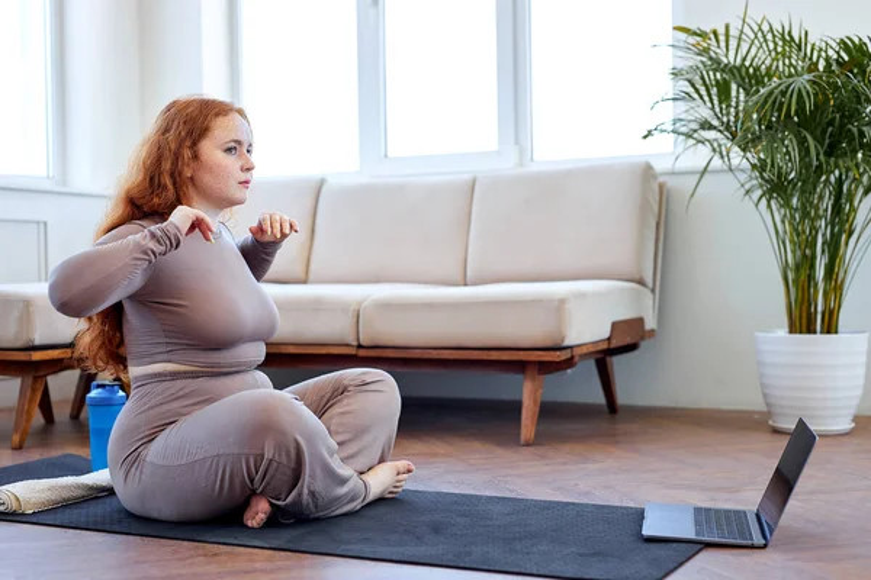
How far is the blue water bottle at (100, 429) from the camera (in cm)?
286.3
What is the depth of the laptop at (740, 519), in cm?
210.4
